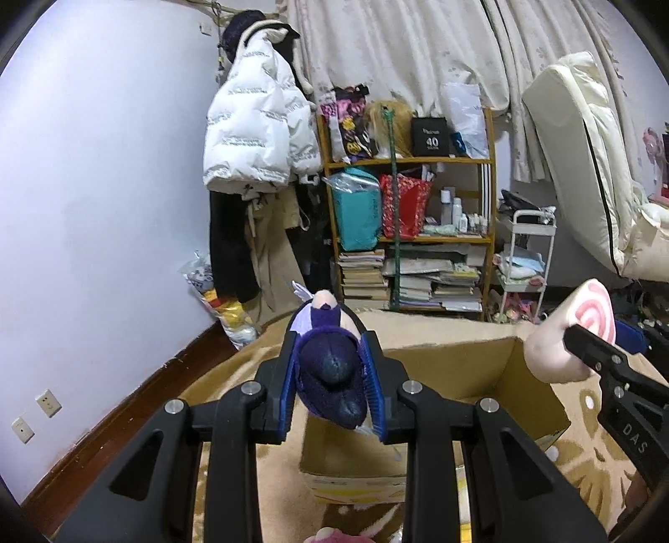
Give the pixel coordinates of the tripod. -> no tripod in this image
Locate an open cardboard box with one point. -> (535,393)
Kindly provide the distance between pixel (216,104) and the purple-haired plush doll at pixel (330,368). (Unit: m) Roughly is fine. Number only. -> 0.90
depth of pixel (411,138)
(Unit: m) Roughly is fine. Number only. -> 0.90
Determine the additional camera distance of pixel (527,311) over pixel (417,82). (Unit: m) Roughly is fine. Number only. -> 0.16
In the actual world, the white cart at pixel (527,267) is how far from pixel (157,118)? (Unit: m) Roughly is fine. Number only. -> 1.66
